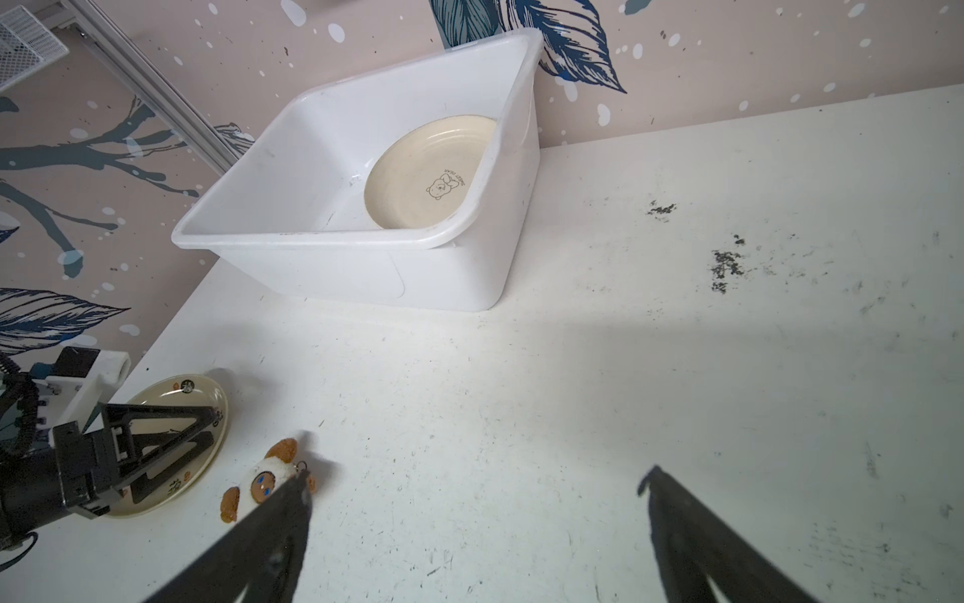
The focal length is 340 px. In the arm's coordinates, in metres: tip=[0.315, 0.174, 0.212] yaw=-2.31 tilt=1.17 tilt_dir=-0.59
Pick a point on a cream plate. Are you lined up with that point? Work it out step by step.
Cream plate: pixel (419, 179)
Where the gripper would land if lowered vertically: (572, 548)
Error right in the image ≈ -0.123 m
Error up in the image ≈ 0.377 m
Image right, in the arm's axes = (cos(yaw), sin(yaw)) = (cos(-2.31), sin(-2.31)) = (-0.674, -0.739)
Image up, in the arm's axes = (-sin(yaw), cos(yaw)) = (0.739, -0.674)
Move = error right * image right + error up * image up = -0.123 * (-0.674, -0.739) + 0.377 * (0.739, -0.674) = (0.362, -0.163) m
New position = tip + move = (0.315, 0.174) + (0.362, -0.163) = (0.677, 0.011) m
Length of the move = sqrt(0.362^2 + (-0.163)^2) = 0.397 m
Lined up (within 0.02 m)? 0.397 >= 0.02, so no
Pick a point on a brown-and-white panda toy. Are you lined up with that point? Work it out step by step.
Brown-and-white panda toy: pixel (272, 472)
Where the gripper would land if lowered vertically: (572, 548)
Error right in the image ≈ -0.261 m
Error up in the image ≈ 0.061 m
Image right, in the arm's axes = (cos(yaw), sin(yaw)) = (cos(-2.31), sin(-2.31)) = (-0.674, -0.739)
Image up, in the arm's axes = (-sin(yaw), cos(yaw)) = (0.739, -0.674)
Move = error right * image right + error up * image up = -0.261 * (-0.674, -0.739) + 0.061 * (0.739, -0.674) = (0.221, 0.152) m
New position = tip + move = (0.315, 0.174) + (0.221, 0.152) = (0.536, 0.326) m
Length of the move = sqrt(0.221^2 + 0.152^2) = 0.268 m
Lined up (within 0.02 m)? 0.268 >= 0.02, so no
